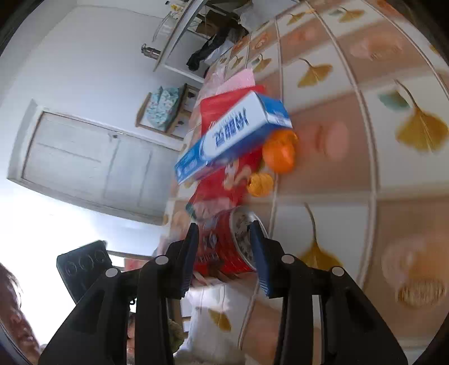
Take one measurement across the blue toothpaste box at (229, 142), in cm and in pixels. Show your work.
Real size ≈ 5.1 cm
Opposite edges: (217, 121), (238, 157)
Size in the image = sqrt((238 - 217)^2 + (157 - 121)^2) = 42 px
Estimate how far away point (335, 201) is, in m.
0.11
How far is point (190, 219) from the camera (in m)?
0.30
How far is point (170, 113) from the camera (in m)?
1.30
